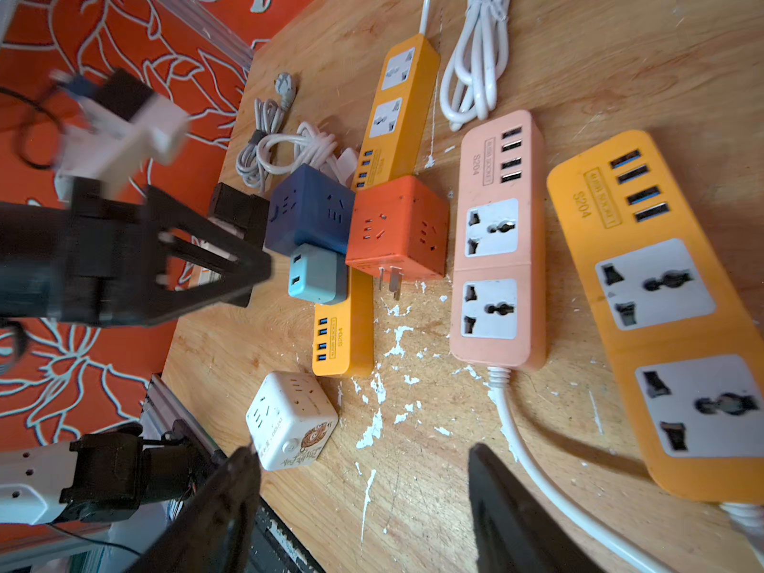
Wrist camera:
How far are the pincers' tips from the pink power strip located at (499, 257)? A rough figure will do. Answer in a sentence.
The Euclidean distance from the gripper fingertips to the pink power strip located at (499, 257) is 15 cm.
How far are the pincers' tips from the orange cube socket located at (400, 216)? A rough figure will do. Answer in a sentence.
The Euclidean distance from the gripper fingertips to the orange cube socket located at (400, 216) is 16 cm.
How far are the pincers' tips from the small yellow power strip located at (728, 444)? A rough figure will do. Answer in a sentence.
The Euclidean distance from the gripper fingertips to the small yellow power strip located at (728, 444) is 14 cm.
How far are the pincers' tips from the blue cube socket located at (311, 204)? A rough figure will do. Answer in a sentence.
The Euclidean distance from the gripper fingertips to the blue cube socket located at (311, 204) is 20 cm.
How far are the pincers' tips from the white charger located at (292, 419)? A rough figure will do. Answer in a sentence.
The Euclidean distance from the gripper fingertips to the white charger located at (292, 419) is 19 cm.
